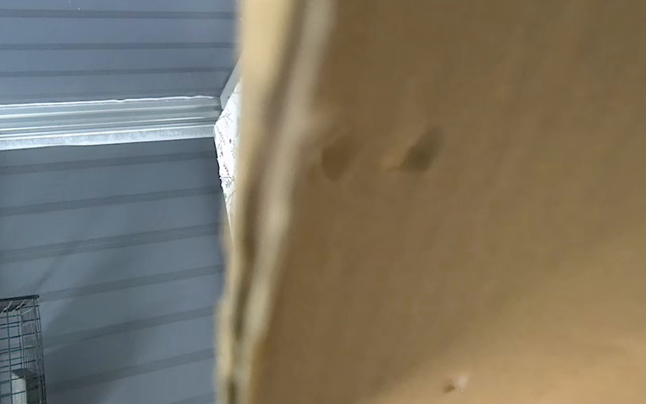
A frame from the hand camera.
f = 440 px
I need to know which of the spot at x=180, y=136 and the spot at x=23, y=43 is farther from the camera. the spot at x=180, y=136
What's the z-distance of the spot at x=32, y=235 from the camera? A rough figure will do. about 53 centimetres
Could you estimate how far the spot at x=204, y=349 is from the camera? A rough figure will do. about 61 centimetres
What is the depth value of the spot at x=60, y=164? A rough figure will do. about 57 centimetres
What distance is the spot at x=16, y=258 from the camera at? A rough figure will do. about 51 centimetres
